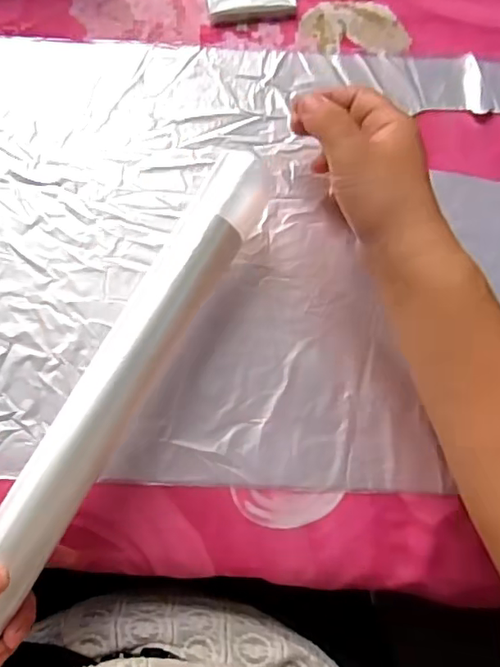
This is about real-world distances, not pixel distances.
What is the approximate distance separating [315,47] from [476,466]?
1.012 feet

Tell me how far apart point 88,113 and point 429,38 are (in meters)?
0.25

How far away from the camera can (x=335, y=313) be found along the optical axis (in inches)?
15.39

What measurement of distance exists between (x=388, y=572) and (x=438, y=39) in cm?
37.2

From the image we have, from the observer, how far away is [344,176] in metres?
0.33

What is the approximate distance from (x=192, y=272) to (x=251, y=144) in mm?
123

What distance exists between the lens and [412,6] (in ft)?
1.47

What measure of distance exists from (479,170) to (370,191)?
6.12 inches

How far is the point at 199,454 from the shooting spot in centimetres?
35.7

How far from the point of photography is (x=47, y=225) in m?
0.37

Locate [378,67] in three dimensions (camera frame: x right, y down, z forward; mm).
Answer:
(82, -185, 434)

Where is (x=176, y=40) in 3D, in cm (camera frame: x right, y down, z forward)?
(-6.0, -20.7, 41.4)

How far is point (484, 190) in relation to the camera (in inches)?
16.80

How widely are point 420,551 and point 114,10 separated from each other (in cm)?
43.0

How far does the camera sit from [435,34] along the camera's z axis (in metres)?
0.44

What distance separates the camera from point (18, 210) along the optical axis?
37.0cm

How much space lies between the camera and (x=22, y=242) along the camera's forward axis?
366 millimetres

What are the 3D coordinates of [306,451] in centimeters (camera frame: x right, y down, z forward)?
(3.1, 8.1, 36.9)
